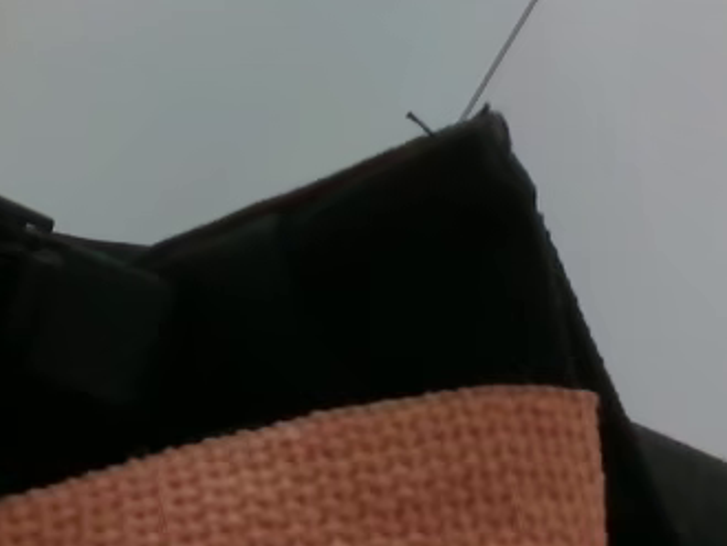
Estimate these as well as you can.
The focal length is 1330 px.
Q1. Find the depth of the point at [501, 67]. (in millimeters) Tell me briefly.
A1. 682 mm from the camera.

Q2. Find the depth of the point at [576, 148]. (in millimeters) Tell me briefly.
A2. 652 mm from the camera.

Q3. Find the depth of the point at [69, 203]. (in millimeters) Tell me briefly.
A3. 731 mm from the camera.

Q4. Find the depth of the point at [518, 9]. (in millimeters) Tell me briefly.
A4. 697 mm from the camera.

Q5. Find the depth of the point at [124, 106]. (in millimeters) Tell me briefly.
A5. 747 mm from the camera.

